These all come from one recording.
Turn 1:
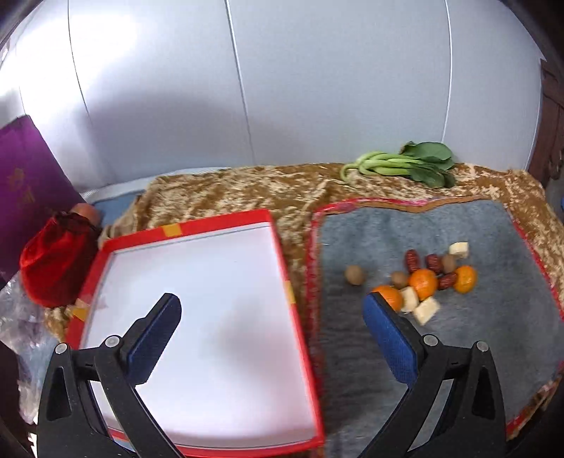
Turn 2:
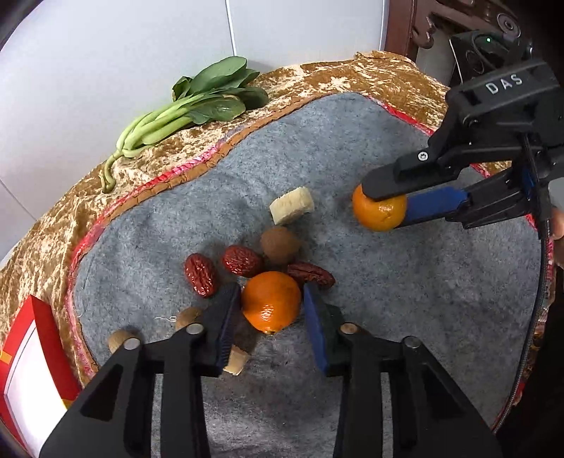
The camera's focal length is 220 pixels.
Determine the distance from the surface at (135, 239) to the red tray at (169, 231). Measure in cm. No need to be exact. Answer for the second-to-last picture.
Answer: 6cm
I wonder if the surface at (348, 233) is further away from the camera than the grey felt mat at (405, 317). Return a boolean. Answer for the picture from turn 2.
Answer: true
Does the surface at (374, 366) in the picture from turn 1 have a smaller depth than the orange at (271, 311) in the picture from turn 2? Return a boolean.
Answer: false
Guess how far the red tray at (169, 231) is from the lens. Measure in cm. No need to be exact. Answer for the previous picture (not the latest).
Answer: 27cm
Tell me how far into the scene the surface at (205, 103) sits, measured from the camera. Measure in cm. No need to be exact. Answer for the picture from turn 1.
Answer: 33cm
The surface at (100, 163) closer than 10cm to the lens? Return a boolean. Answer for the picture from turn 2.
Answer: false
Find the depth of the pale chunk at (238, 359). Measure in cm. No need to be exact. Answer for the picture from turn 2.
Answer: 11cm
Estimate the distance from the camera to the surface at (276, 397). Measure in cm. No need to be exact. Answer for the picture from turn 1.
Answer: 14cm
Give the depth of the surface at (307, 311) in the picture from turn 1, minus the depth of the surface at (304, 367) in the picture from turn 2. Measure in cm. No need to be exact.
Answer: 10cm
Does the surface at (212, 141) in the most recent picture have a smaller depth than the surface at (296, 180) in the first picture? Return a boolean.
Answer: true
